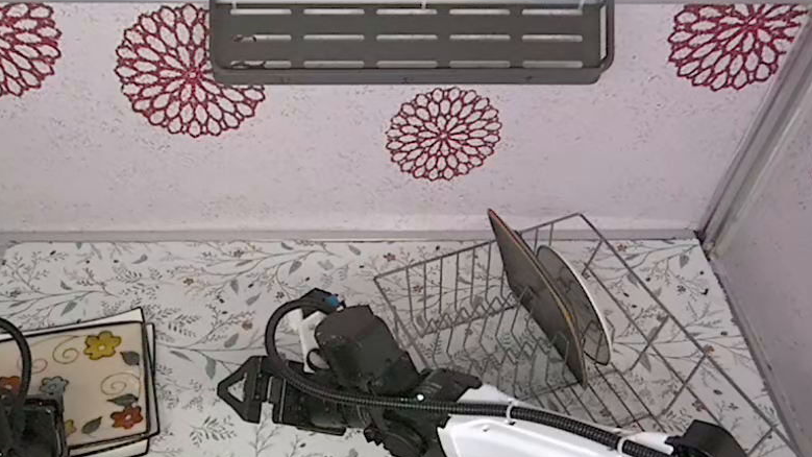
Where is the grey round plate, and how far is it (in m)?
(580, 302), 0.935 m
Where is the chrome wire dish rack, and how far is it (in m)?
(547, 314), 1.062 m
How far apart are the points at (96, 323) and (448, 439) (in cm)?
63.5
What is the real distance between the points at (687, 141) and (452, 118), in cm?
35.5
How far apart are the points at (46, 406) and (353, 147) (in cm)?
58.5
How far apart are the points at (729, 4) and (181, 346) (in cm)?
85.1
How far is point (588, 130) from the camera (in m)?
1.14
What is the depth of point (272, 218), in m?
1.26
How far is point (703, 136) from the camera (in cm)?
114.4
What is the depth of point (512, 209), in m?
1.26
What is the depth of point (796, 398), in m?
1.10
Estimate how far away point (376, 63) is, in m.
0.95
